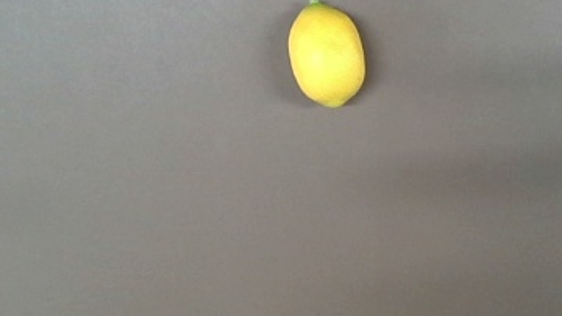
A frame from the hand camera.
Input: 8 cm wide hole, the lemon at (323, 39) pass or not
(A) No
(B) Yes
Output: (B)
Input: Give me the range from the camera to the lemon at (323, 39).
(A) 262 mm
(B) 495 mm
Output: (B)
